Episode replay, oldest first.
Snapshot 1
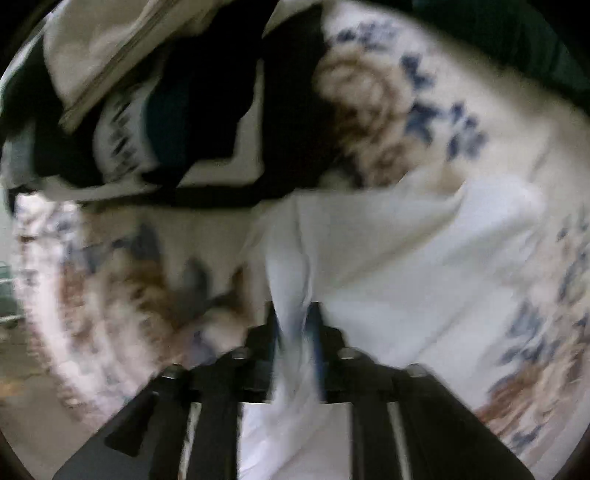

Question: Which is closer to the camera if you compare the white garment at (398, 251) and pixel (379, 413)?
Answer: pixel (379, 413)

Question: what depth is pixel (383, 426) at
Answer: about 48 mm

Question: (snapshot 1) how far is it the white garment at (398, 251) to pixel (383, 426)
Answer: about 118 mm

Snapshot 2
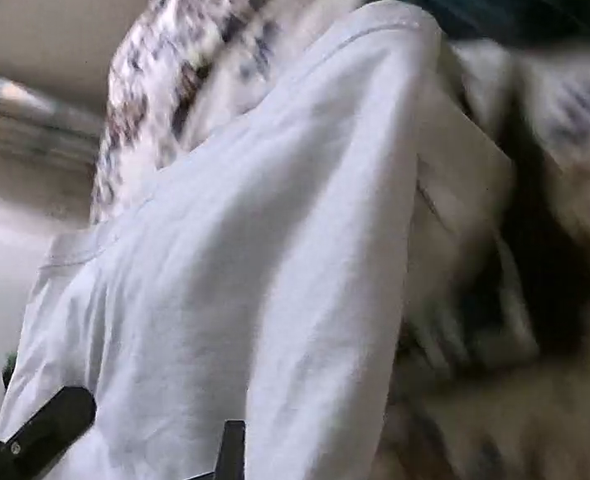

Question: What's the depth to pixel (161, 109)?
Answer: about 847 mm

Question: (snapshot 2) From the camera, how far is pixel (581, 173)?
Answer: about 259 mm

